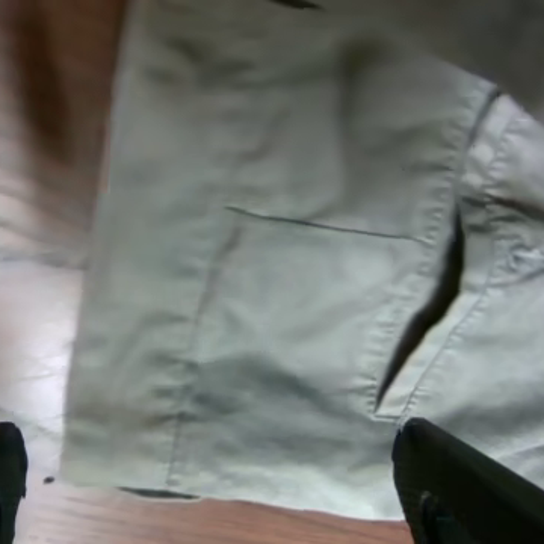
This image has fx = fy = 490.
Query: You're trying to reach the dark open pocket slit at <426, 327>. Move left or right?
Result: right
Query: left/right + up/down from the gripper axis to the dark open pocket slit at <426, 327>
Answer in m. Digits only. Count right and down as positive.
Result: 0.087, 0.033
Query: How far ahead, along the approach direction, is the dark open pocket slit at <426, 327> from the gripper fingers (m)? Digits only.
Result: 0.095
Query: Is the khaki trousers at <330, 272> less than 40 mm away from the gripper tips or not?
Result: no
